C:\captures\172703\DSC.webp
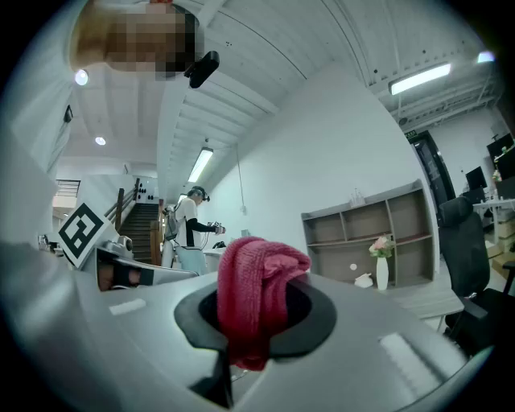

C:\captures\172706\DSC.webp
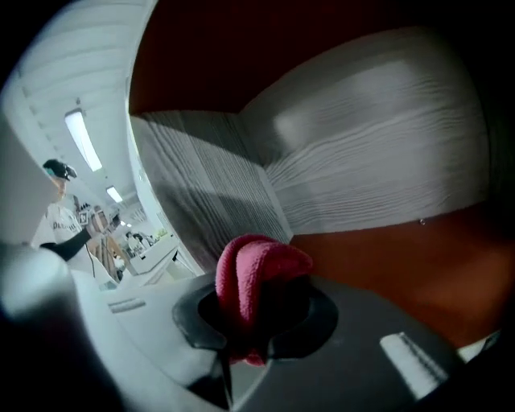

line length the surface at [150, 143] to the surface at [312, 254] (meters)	0.19
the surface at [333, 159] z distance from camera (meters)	0.11
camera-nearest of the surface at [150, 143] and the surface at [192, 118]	surface at [150, 143]
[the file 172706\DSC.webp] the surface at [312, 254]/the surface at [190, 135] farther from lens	surface at [312, 254]
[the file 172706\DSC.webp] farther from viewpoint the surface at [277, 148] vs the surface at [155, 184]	surface at [277, 148]
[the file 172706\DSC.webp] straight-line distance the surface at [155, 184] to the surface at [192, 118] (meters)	0.08
